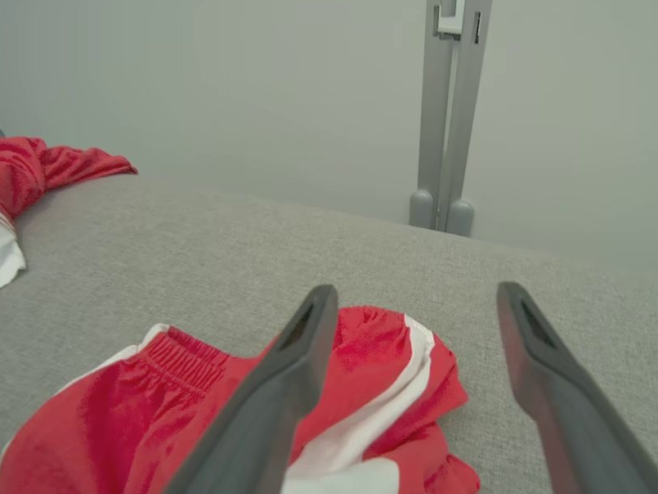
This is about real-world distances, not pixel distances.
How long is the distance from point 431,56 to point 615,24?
0.223 meters

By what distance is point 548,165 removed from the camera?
0.539 meters

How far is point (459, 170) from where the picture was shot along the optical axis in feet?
1.999

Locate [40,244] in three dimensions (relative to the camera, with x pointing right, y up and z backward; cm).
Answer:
(-23.9, 0.2, -37.9)

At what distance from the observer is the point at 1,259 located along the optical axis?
34.7 centimetres

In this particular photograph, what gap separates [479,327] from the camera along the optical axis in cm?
26.3

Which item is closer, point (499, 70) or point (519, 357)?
point (519, 357)

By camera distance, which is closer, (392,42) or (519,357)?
(519,357)

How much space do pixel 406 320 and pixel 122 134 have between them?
85.5cm

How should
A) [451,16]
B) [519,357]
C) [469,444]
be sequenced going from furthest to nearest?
[451,16], [469,444], [519,357]

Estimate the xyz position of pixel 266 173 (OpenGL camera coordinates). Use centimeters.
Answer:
(-11.1, 13.6, -79.0)

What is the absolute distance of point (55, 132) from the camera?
978 millimetres

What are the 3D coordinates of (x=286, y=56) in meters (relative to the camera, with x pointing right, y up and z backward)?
(-0.061, 0.285, -0.633)

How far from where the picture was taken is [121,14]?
715 millimetres

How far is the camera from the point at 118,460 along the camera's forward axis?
0.189 metres

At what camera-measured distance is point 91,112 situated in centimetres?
89.0

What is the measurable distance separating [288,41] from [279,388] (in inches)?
24.81

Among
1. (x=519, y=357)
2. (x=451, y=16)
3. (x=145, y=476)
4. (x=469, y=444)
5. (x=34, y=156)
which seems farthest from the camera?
(x=451, y=16)

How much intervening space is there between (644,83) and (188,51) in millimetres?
668

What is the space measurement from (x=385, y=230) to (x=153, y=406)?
235 millimetres

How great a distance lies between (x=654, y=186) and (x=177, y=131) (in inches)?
31.73

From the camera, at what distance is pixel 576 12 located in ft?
1.400

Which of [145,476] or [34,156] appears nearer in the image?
[145,476]
